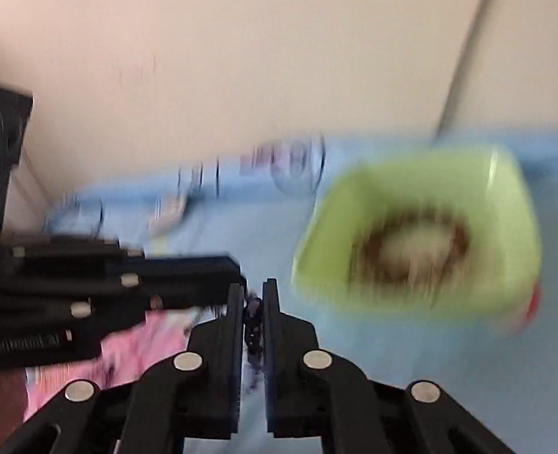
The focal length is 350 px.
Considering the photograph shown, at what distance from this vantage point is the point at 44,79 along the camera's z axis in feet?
1.656

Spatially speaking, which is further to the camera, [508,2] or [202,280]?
[508,2]

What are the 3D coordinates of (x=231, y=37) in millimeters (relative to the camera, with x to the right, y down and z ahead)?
(-53, -220, 358)

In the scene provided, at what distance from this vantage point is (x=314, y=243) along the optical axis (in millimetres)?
276

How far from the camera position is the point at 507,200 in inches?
9.37

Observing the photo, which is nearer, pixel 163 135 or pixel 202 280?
pixel 202 280

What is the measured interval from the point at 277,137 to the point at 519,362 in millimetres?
369

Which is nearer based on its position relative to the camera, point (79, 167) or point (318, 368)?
point (318, 368)

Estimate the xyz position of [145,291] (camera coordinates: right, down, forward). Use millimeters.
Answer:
(-49, 25, 120)

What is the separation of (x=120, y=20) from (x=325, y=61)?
0.959 ft

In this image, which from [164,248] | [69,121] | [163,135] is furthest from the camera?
[69,121]

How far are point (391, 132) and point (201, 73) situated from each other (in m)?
0.248

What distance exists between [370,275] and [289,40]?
25.8cm

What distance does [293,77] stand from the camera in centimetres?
37.1

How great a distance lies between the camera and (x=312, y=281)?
0.249 m

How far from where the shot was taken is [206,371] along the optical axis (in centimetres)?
7.2

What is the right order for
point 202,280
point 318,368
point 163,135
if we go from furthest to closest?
point 163,135
point 202,280
point 318,368

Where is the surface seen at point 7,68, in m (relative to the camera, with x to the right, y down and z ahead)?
(-0.575, -0.334, 0.513)

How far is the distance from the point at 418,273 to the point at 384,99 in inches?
7.70

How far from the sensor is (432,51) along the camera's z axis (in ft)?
0.956

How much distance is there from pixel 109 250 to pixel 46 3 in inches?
21.11

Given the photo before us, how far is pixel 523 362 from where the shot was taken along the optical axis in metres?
0.173

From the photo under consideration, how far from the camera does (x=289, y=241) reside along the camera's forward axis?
361mm
